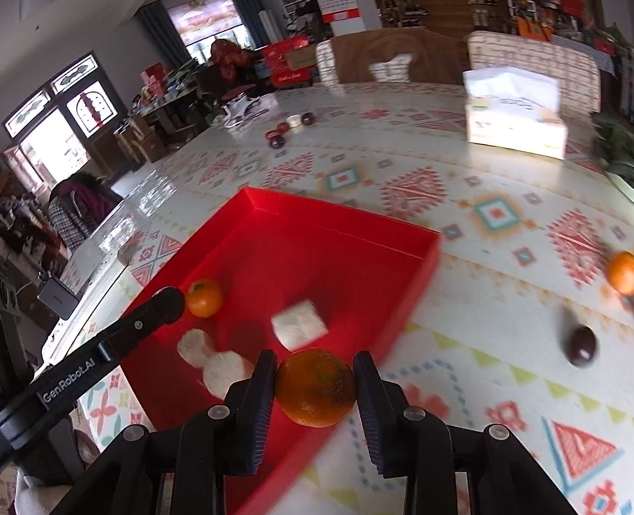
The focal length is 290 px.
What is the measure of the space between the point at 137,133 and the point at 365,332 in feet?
15.215

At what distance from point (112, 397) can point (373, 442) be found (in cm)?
29.5

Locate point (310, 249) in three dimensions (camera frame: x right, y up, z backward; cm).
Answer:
(-0.6, 0.8, -27.1)

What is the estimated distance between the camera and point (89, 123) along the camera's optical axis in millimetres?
3320

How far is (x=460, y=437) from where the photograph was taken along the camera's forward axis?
6.3 centimetres

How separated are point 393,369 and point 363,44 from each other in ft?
3.050

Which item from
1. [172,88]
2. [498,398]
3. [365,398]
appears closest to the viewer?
[365,398]

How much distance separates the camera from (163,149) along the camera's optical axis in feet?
12.017

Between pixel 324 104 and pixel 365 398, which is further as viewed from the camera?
pixel 324 104

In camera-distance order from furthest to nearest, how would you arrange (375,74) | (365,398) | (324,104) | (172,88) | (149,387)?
(172,88)
(375,74)
(324,104)
(149,387)
(365,398)

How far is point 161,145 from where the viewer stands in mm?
3620

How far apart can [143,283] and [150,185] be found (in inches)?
15.40

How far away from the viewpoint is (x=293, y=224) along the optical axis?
303mm

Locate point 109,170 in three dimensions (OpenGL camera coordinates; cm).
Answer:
(-345.5, 156.0, -376.5)

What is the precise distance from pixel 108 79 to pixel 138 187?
5.095 meters

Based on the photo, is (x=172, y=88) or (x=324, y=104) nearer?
(x=324, y=104)

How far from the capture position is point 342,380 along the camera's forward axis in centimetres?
10.2

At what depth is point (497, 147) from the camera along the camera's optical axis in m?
0.310

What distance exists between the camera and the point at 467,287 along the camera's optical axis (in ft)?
0.650

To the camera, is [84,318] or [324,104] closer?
[84,318]

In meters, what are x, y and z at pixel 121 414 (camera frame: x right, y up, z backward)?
(-0.196, -0.151, -0.205)

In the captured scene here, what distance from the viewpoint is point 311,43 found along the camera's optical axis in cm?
223.3

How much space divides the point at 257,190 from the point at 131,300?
21.8cm
